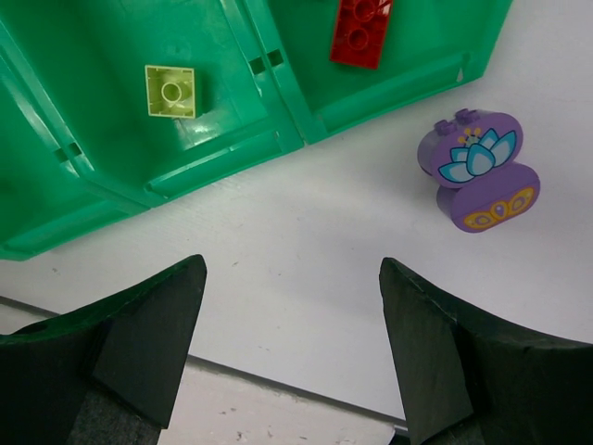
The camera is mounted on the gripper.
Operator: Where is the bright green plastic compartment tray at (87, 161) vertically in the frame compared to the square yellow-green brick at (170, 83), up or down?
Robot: Down.
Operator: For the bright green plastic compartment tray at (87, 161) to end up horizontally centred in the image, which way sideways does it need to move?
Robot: Right.
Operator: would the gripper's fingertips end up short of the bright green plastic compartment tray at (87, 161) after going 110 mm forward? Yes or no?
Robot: No.
